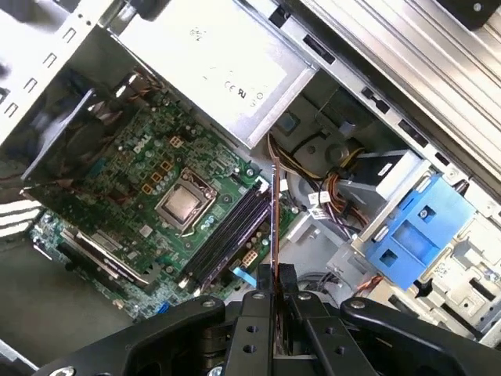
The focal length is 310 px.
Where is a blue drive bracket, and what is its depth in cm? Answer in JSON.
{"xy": [428, 218], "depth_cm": 23.3}
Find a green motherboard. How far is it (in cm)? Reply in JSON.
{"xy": [135, 203], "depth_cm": 38.2}
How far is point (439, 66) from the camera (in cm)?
37.7
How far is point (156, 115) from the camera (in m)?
0.37
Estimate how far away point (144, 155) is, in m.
0.38
